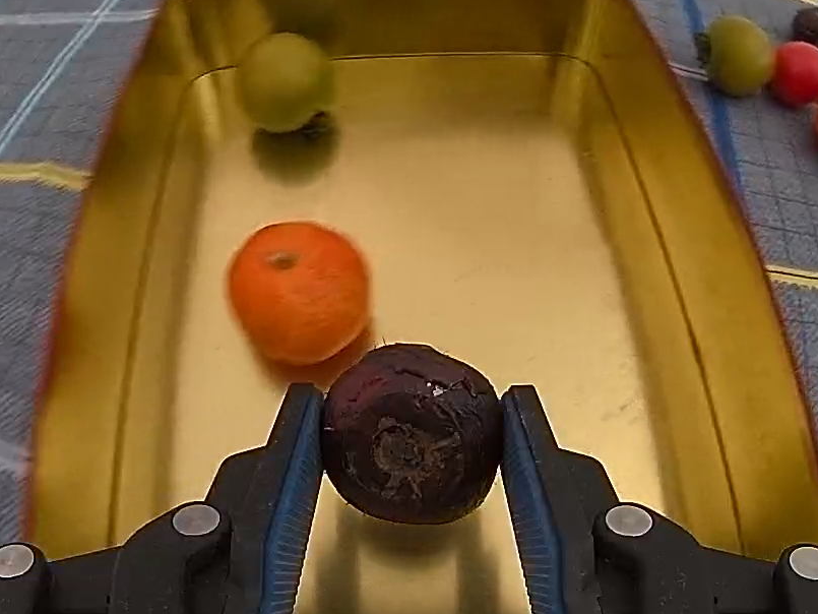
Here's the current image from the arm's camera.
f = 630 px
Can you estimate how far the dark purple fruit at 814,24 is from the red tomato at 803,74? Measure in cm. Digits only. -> 6.3
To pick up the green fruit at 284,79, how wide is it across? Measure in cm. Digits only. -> 3.5
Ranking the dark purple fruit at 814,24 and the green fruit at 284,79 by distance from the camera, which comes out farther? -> dark purple fruit
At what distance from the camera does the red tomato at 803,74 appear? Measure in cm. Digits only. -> 23.8
